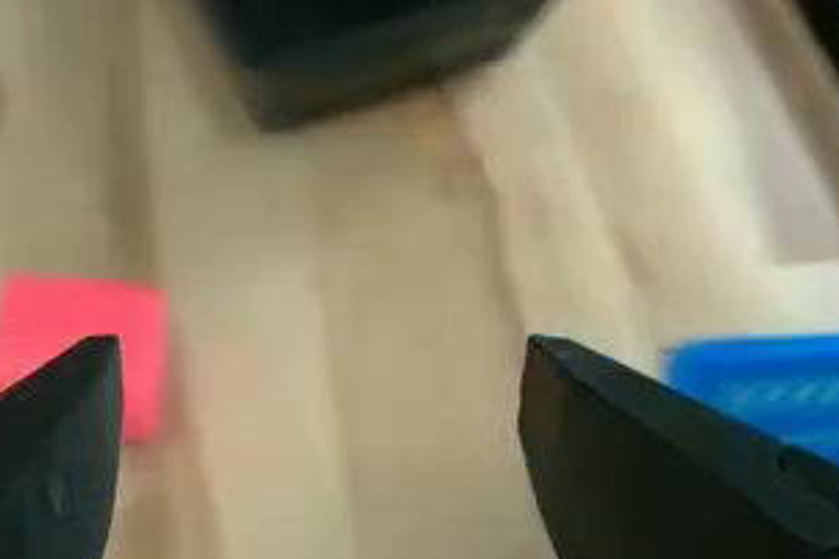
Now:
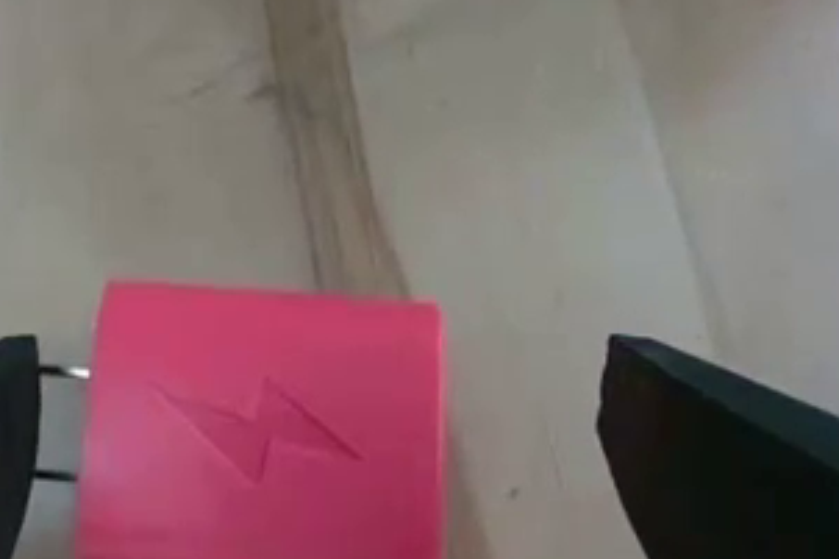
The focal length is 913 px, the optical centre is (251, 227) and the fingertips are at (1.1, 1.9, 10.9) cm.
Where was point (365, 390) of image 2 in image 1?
[127, 329]
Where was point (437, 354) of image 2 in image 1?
[164, 316]
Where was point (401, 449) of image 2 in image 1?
[141, 352]
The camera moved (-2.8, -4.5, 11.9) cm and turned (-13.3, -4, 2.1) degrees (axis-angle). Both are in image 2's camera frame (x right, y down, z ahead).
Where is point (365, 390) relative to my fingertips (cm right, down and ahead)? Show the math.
Same point in image 1: (127, 329)
Lens distortion: small
Corrected for the turn = (127, 329) rotated by (13.3, 4, -2.1) degrees = (192, 119)
Parallax in y = 119 - 390 = -271 px
Pixels from centre = 119 - 227 = -108 px
Depth = (focal length · move down - pixels from centre · move ahead) / parallax = (913 · (-4.5) - (-108) · 11.9) / (-271) = (-4108.5 - (-1285.2)) / (-271) = -2823.3 / (-271) = 10.4 cm
Right of the camera = (x - centre x) · depth / focal length = (365 - 251) · 10.4 / 913 = 1.3 cm
Down from the camera = (y - centre y) · depth / focal length = (390 - 227) · 10.4 / 913 = 1.9 cm
Offset = (right, down, depth) - fingertips = (1.3, 1.9, 10.4) - (1.1, 1.9, 10.9) = (0.2, 0.0, -0.5) cm
Is that point where the fingertips would close? yes
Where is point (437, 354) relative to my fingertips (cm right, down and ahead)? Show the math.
Same point in image 1: (164, 316)
Lens distortion: small
Corrected for the turn = (164, 316) rotated by (13.3, 4, -2.1) degrees = (227, 105)
Parallax in y = 105 - 354 = -249 px
Pixels from centre = 105 - 227 = -122 px
Depth = (focal length · move down - pixels from centre · move ahead) / parallax = (913 · (-4.5) - (-122) · 11.9) / (-249) = (-4108.5 - (-1451.8)) / (-249) = -2656.7 / (-249) = 10.7 cm
Right of the camera = (x - centre x) · depth / focal length = (437 - 251) · 10.7 / 913 = 2.2 cm
Down from the camera = (y - centre y) · depth / focal length = (354 - 227) · 10.7 / 913 = 1.5 cm
Offset = (right, down, depth) - fingertips = (2.2, 1.5, 10.7) - (1.1, 1.9, 10.9) = (1.1, -0.4, -0.2) cm
Is that point where the fingertips would close? yes
